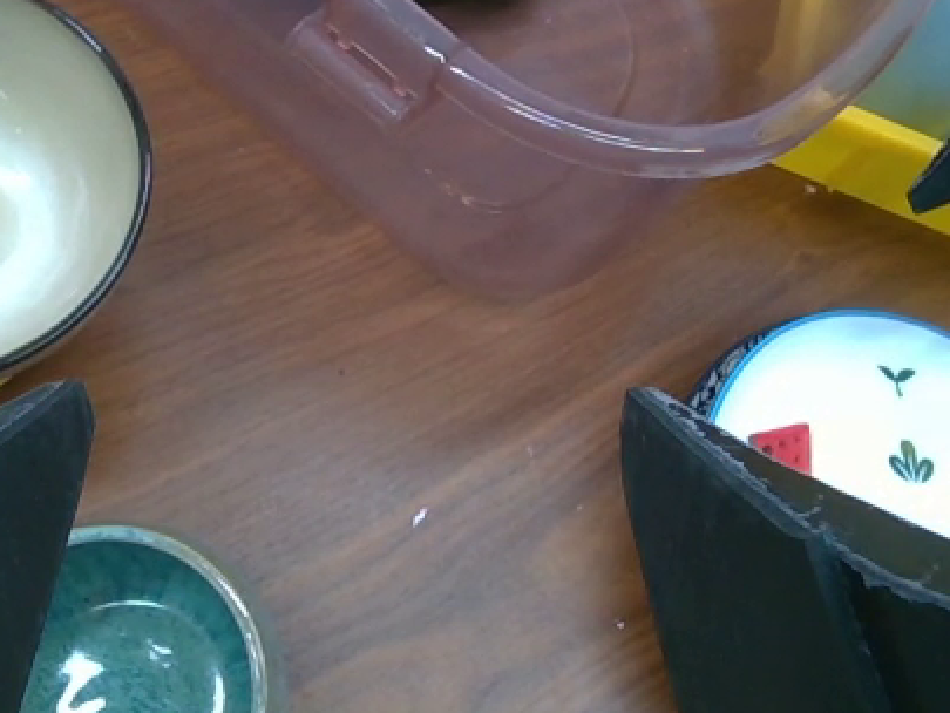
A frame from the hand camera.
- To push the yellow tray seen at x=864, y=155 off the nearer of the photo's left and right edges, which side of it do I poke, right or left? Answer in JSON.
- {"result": "left"}
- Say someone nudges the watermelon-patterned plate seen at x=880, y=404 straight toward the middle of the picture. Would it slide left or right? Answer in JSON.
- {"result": "left"}
